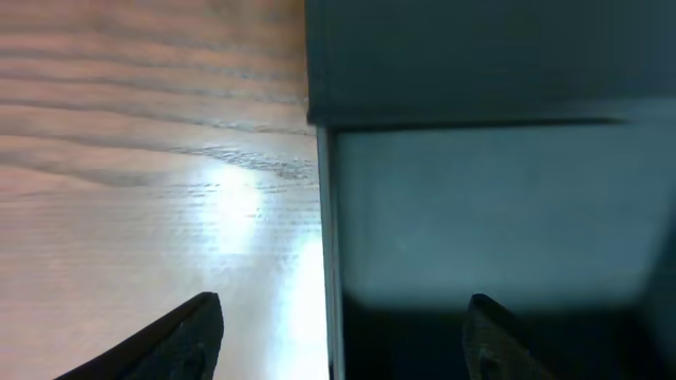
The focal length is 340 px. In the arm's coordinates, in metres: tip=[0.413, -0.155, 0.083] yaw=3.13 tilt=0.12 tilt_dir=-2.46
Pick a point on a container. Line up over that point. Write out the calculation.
Container: at (476, 190)
Going straight down, the gripper lands at: (323, 191)
Offset right in the picture ≈ 0.082 m
Offset up in the picture ≈ -0.001 m
Picture right, in the arm's axes = (cos(yaw), sin(yaw)) = (cos(3.13), sin(3.13)) = (-1.000, 0.012)
Picture up, in the arm's axes = (-sin(yaw), cos(yaw)) = (-0.012, -1.000)
Move = offset right × picture right + offset up × picture up = 0.082 × (-1.000, 0.012) + (-0.001) × (-0.012, -1.000) = (-0.082, 0.002) m
Goal = tip + move = (0.413, -0.155) + (-0.082, 0.002) = (0.331, -0.153) m
Distance to move = √((-0.082)² + 0.002²) = 0.082 m
Lined up before the move (within 0.02 m)? 0.082 ≥ 0.02, so no
